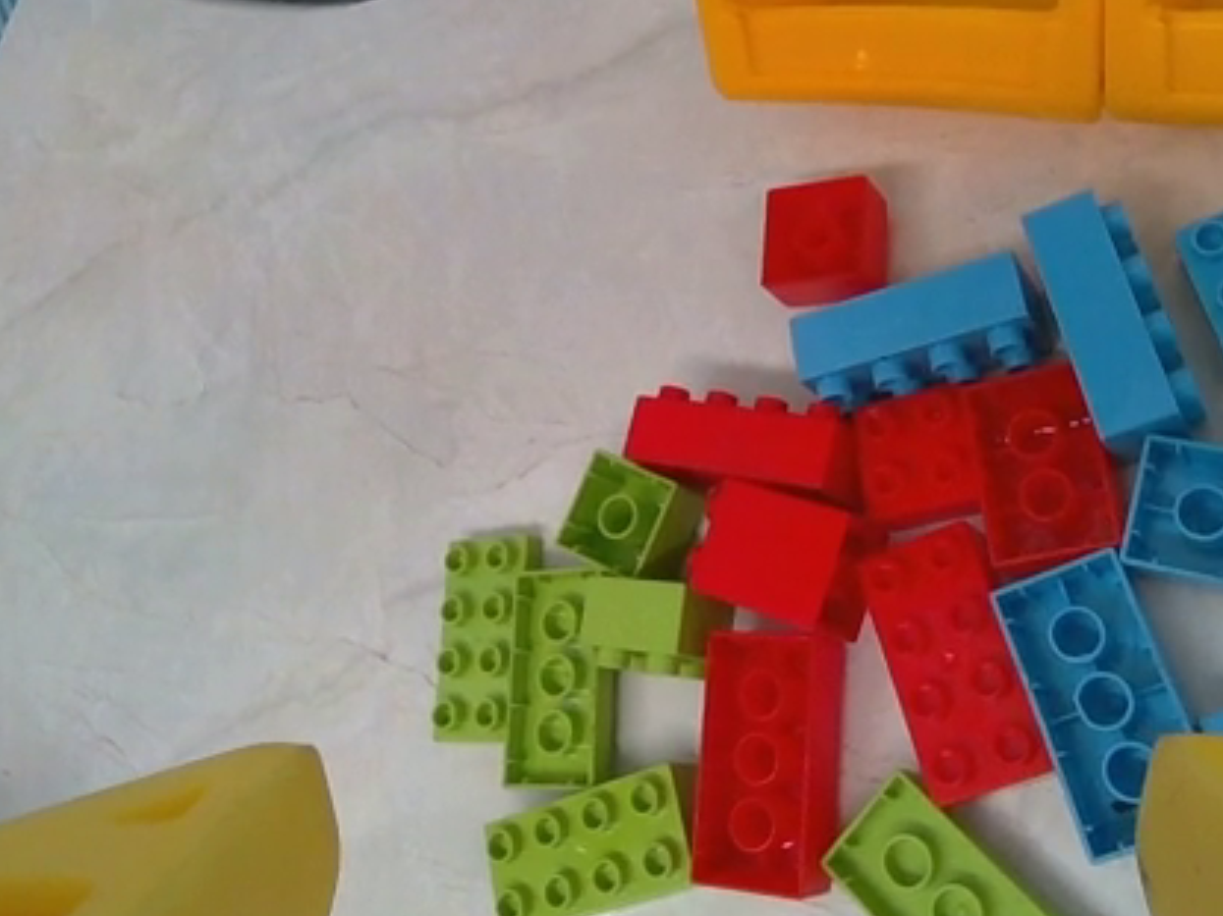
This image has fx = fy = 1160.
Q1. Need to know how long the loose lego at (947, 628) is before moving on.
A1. 64mm

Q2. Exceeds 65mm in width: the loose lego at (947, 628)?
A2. no

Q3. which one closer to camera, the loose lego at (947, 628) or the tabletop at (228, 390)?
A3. the loose lego

